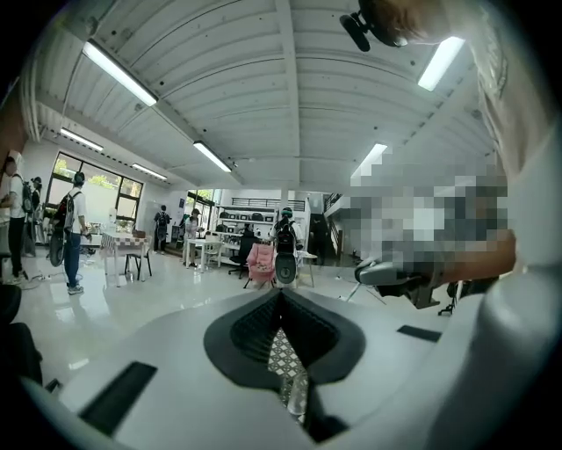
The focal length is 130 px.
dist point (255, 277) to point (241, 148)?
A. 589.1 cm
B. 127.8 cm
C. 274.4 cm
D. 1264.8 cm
C.
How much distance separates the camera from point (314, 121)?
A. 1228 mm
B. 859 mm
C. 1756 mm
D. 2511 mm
C.
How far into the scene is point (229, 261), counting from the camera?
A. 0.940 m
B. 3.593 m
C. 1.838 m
B.
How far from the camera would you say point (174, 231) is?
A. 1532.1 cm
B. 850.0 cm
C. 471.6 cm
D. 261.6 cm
C.
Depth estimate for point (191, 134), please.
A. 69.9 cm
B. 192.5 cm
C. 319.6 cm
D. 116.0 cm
B.
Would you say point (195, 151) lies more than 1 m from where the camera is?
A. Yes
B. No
A.
